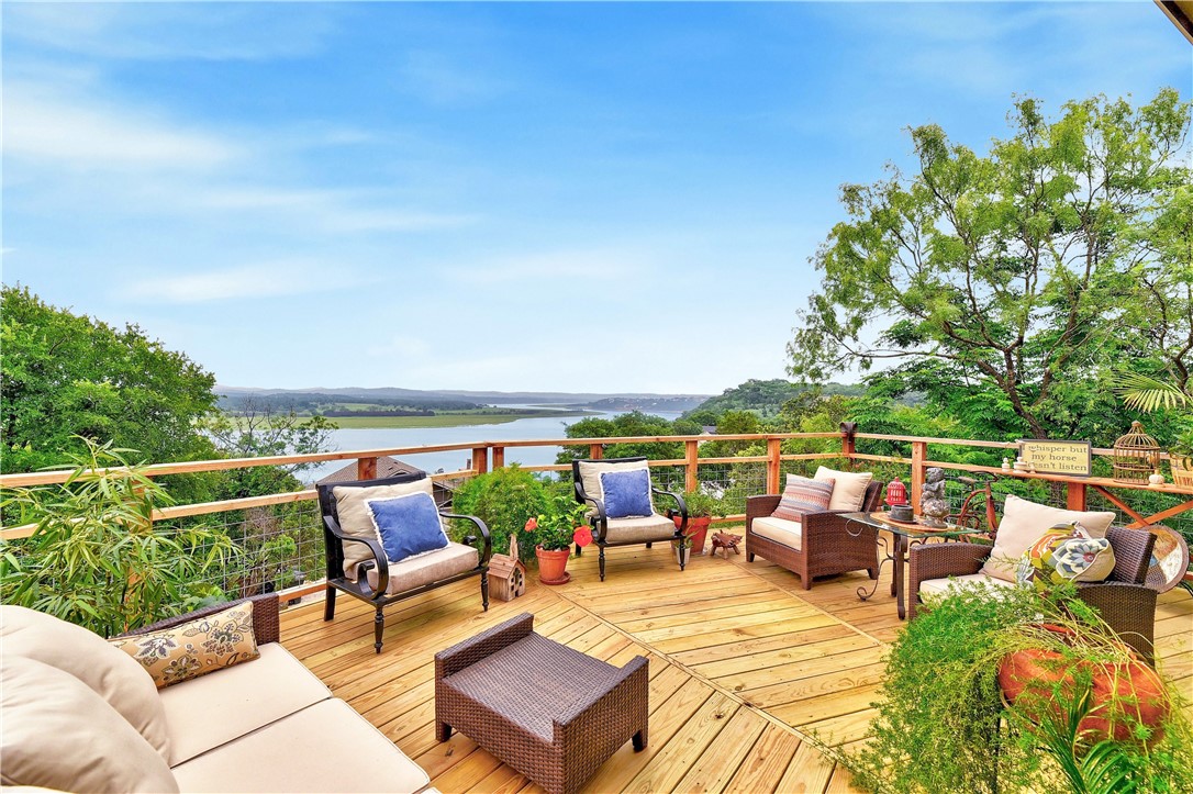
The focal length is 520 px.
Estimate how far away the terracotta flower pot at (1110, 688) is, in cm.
102.8
